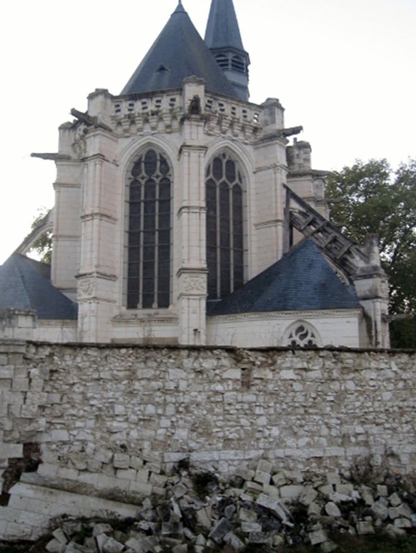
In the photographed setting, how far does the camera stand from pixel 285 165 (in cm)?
2022

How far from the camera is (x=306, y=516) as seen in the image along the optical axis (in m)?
7.22

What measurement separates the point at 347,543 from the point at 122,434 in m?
2.73

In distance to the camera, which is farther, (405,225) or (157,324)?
(405,225)

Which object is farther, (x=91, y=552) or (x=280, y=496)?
(x=280, y=496)

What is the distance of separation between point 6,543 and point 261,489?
281 cm

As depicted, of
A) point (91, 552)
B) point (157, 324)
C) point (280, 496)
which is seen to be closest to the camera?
point (91, 552)

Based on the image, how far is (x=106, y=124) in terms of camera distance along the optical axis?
1946 centimetres

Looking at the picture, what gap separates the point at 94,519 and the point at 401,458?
3.95 m

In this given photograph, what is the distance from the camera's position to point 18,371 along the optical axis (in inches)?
286

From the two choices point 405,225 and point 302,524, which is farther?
point 405,225

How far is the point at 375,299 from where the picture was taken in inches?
631

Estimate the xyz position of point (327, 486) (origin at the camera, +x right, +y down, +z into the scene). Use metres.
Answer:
(1.42, 2.50, 7.68)

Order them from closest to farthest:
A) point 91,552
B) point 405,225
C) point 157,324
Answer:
point 91,552 < point 157,324 < point 405,225

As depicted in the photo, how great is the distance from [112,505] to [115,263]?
12.4 m

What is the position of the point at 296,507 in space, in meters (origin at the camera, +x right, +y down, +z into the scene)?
(1.01, 2.64, 7.39)

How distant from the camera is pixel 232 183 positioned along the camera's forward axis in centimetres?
2024

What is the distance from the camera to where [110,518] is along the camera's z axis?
687 centimetres

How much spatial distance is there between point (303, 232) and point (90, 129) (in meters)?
7.10

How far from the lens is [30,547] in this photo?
6.59 metres

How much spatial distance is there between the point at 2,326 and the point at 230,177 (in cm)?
1386

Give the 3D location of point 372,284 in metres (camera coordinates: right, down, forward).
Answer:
(4.18, 0.19, 16.32)

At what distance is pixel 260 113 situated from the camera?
68.5 feet
